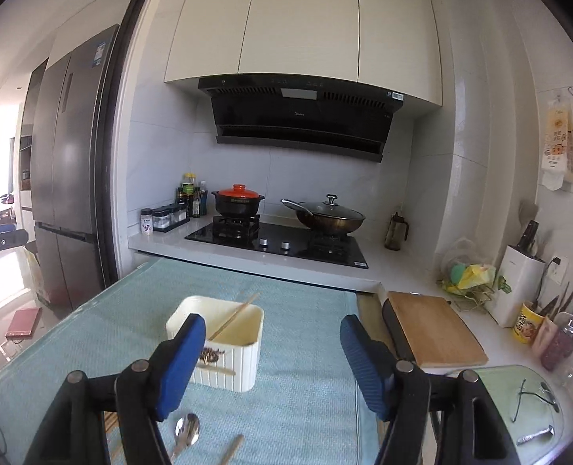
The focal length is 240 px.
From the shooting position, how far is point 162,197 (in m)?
1.126

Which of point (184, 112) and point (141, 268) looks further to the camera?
point (184, 112)

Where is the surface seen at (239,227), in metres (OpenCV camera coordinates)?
(-0.212, -0.025, 1.086)

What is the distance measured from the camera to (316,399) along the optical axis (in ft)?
1.240

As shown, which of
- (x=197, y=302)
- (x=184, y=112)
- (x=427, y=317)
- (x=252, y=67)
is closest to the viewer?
(x=197, y=302)

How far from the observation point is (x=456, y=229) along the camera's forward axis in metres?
0.786

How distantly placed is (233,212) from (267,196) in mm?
348

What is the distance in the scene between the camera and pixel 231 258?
2.762ft

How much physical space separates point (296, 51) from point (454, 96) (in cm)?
66.2

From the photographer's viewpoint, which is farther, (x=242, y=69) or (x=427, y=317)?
(x=242, y=69)

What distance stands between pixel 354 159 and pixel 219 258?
0.886 meters

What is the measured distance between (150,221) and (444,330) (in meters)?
1.134

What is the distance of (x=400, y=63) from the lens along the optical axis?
0.761m

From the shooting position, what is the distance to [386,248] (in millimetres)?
1201

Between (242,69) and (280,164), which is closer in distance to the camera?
(242,69)

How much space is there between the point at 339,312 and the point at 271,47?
105.9 cm

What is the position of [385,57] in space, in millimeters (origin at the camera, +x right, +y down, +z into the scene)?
(423, -746, 764)

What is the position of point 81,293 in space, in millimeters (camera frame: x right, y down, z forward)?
(-1146, 319, 969)

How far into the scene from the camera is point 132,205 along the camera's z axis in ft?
2.940

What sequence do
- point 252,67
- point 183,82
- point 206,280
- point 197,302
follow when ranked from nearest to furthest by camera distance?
point 197,302 < point 206,280 < point 252,67 < point 183,82

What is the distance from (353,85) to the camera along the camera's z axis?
2.724ft

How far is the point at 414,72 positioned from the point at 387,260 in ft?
2.792

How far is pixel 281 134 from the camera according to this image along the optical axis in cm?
118.4
